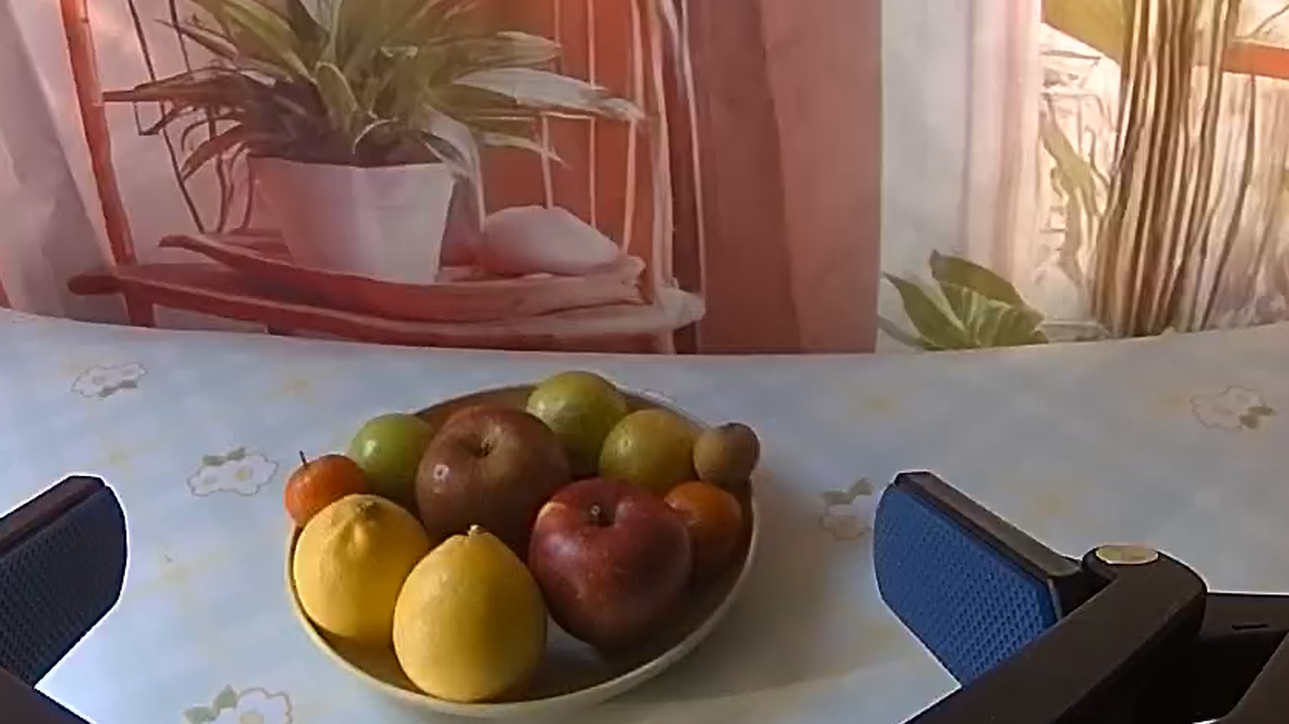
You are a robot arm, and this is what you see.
### Pushing the red apple at (609,552) away from the lemon at (352,559): right or left, camera view?
Right

### A lid slides in horizontally and hides the lemon at (352,559) only after hiding the red apple at (609,552). From which side of the image does it enter: left or right?
Right

